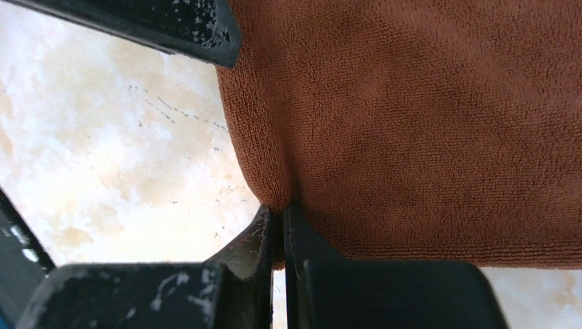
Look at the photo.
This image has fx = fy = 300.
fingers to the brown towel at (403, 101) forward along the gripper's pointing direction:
0.021 m.
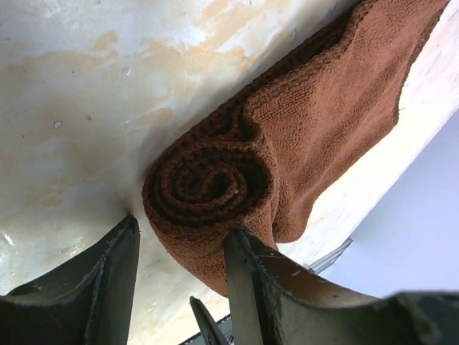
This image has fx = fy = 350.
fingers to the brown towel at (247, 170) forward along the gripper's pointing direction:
0.013 m.
